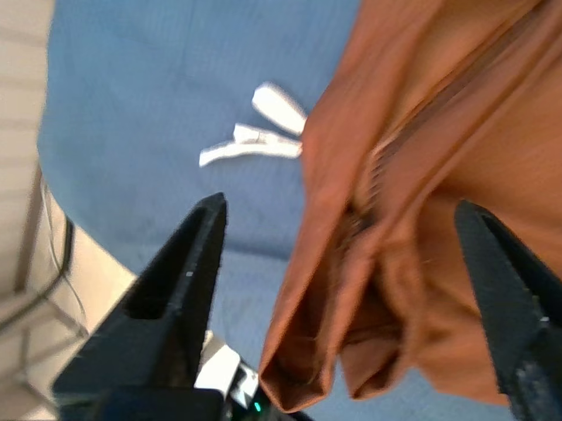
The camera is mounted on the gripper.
depth order the point at x=126, y=102 vs the point at x=52, y=155 - farther	The point at x=52, y=155
depth of the point at x=152, y=244	14.3 inches
lens-to-point at x=165, y=66 distance	12.1 inches
viewer distance to the point at x=36, y=202	56.6 inches
true distance the point at x=250, y=154 to the point at x=152, y=244	5.7 inches
estimated depth of the point at x=250, y=154	11.3 inches
camera-to-point at x=200, y=123 distance	12.0 inches
